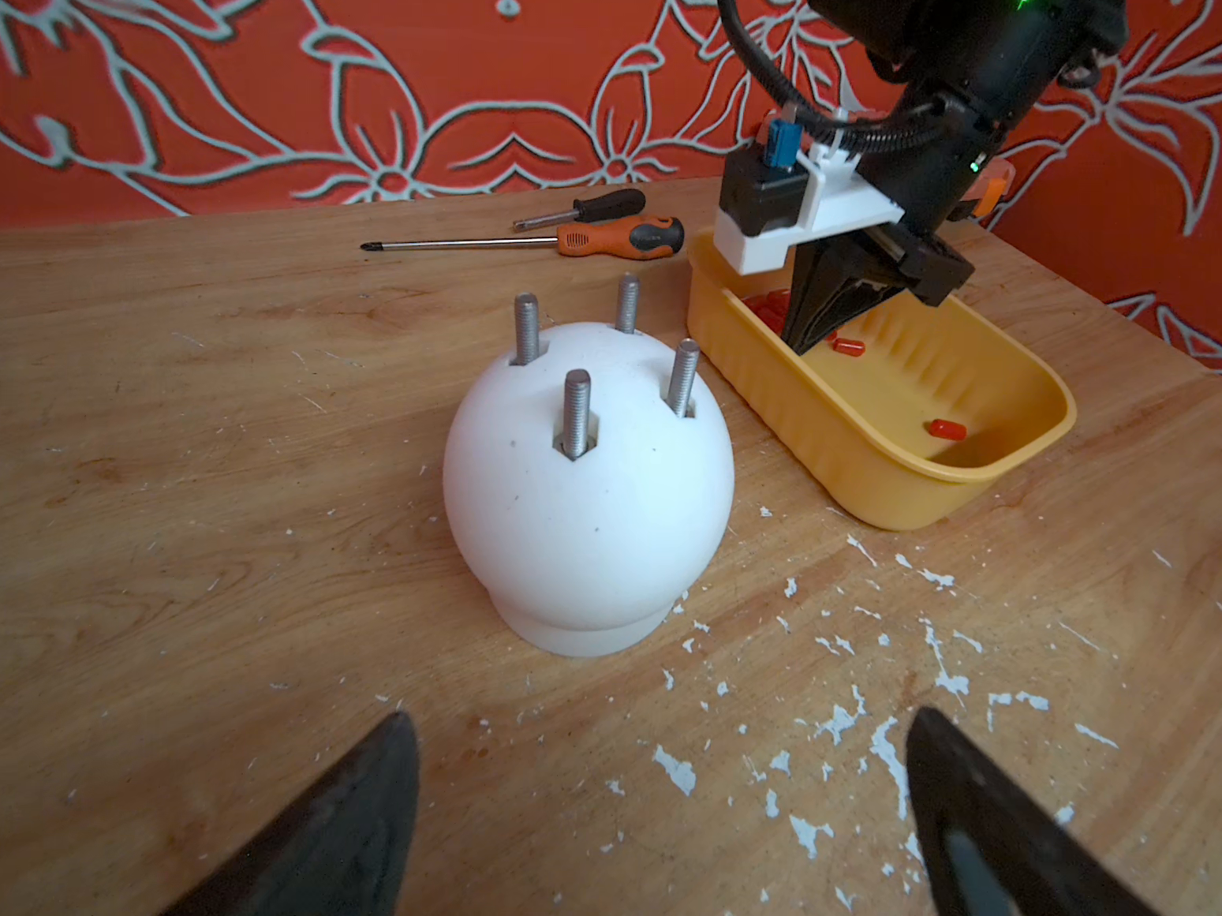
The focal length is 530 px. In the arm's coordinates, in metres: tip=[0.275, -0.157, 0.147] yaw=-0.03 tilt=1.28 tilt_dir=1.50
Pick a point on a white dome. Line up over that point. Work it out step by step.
White dome: at (588, 503)
Where the gripper would land: (604, 877)
Gap right in the picture: about -0.017 m
Gap up in the picture: about 0.075 m
Picture right, in the arm's axes = (cos(yaw), sin(yaw)) = (cos(-0.03), sin(-0.03)) = (1.000, -0.030)
Picture up, in the arm's axes = (-sin(yaw), cos(yaw)) = (0.030, 1.000)
Move = gap right * picture right + gap up * picture up = -0.017 * (1.000, -0.030) + 0.075 * (0.030, 1.000) = (-0.015, 0.076) m
Goal = tip + move = (0.275, -0.157) + (-0.015, 0.076) = (0.260, -0.081) m
Distance to move = sqrt((-0.015)^2 + 0.076^2) = 0.077 m
Lined up already (within 0.02 m)? 0.077 >= 0.02, so no
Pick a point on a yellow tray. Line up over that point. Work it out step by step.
Yellow tray: at (958, 485)
Where the gripper would land: (604, 877)
Gap right in the picture: about 0.163 m
Gap up in the picture: about 0.142 m
Picture right, in the arm's axes = (cos(yaw), sin(yaw)) = (cos(-0.03), sin(-0.03)) = (1.000, -0.030)
Picture up, in the arm's axes = (-sin(yaw), cos(yaw)) = (0.030, 1.000)
Move = gap right * picture right + gap up * picture up = 0.163 * (1.000, -0.030) + 0.142 * (0.030, 1.000) = (0.167, 0.137) m
Goal = tip + move = (0.275, -0.157) + (0.167, 0.137) = (0.442, -0.020) m
Distance to move = sqrt(0.167^2 + 0.137^2) = 0.216 m
Lined up already (within 0.02 m)? 0.216 >= 0.02, so no
